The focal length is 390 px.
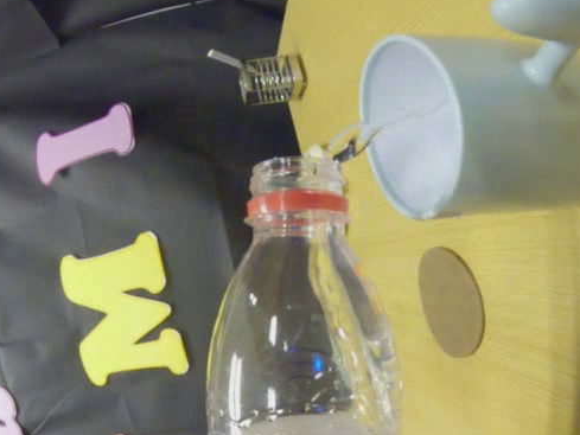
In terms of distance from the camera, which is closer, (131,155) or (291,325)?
(291,325)

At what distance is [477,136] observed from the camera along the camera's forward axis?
0.394 ft

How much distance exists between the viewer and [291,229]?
108 mm

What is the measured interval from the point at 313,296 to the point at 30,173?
103.8 cm

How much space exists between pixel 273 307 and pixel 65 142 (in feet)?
3.241

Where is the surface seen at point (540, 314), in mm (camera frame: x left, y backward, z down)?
(-170, -216, 66)

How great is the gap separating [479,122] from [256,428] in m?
0.129

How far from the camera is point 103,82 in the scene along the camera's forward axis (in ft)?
2.935

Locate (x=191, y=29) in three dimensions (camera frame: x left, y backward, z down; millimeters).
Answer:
(263, -920, -607)

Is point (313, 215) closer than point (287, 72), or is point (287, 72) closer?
point (313, 215)

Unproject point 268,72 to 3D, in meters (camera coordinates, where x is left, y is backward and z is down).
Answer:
(0.039, -0.658, -0.303)

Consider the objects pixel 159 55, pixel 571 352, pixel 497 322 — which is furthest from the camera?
pixel 159 55

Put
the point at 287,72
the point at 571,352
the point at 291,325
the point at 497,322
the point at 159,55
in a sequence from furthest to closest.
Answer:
the point at 159,55 → the point at 287,72 → the point at 497,322 → the point at 571,352 → the point at 291,325

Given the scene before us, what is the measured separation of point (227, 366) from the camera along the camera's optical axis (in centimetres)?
9.7

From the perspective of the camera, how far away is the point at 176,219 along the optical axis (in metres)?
0.822

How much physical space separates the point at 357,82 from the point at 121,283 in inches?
26.37

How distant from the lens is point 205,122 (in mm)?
865

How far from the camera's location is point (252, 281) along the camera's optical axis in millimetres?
105

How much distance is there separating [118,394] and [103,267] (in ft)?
1.127

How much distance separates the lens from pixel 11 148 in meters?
0.872

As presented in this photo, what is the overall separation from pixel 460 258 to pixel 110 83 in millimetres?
959

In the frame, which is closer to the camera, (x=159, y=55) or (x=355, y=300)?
(x=355, y=300)

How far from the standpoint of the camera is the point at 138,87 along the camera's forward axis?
0.889 metres
